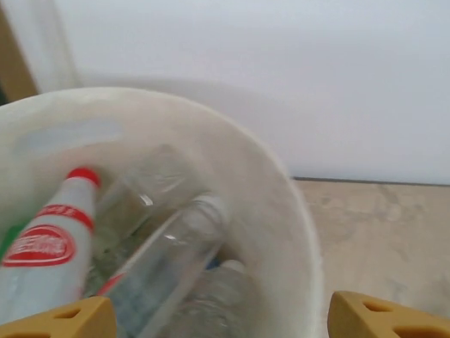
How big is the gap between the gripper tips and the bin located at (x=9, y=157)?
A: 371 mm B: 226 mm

B

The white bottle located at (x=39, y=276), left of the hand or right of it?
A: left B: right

A

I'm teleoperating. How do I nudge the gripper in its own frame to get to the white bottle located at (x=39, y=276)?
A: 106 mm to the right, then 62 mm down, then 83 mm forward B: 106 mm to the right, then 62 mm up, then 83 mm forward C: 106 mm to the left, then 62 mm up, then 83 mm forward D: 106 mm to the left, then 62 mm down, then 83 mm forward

D

